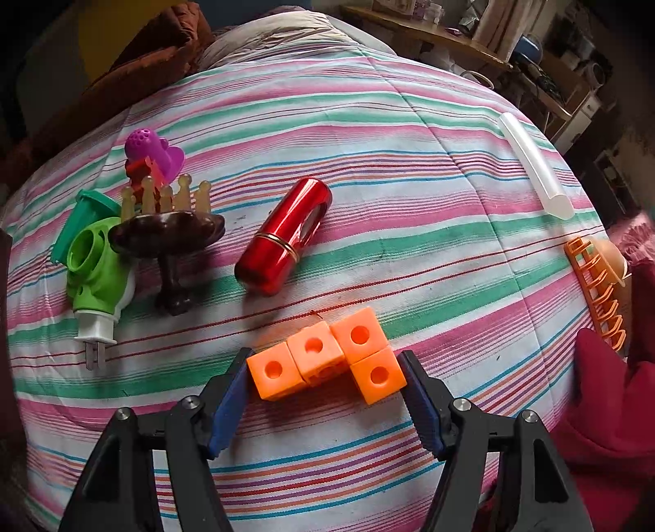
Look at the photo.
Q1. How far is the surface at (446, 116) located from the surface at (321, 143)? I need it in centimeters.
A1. 16 centimeters

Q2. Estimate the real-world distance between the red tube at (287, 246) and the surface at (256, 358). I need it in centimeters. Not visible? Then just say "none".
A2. 5 centimeters

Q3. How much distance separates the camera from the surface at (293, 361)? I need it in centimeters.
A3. 10 centimeters

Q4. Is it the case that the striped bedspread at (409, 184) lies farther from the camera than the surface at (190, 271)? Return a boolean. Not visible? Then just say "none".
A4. true

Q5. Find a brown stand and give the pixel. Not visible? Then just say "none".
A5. (168, 233)

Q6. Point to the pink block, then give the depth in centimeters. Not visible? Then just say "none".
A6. none

